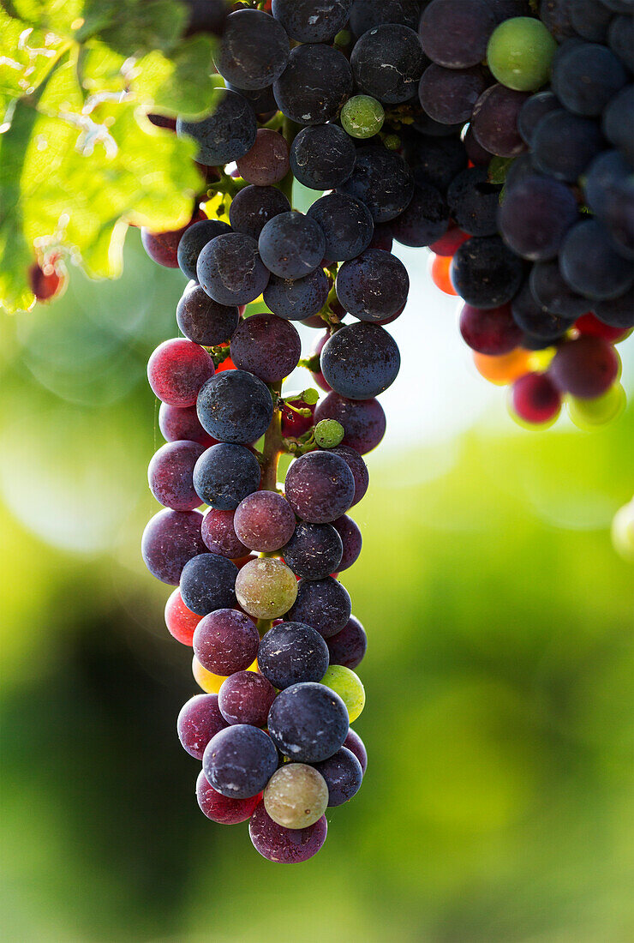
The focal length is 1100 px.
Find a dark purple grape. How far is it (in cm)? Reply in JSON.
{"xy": [537, 217], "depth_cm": 17.9}
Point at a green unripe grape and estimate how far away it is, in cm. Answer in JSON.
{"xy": [521, 53], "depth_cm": 18.5}
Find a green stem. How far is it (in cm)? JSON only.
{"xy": [272, 446], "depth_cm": 23.0}
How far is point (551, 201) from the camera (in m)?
0.18
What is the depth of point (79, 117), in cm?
19.2
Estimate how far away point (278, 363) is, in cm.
21.7
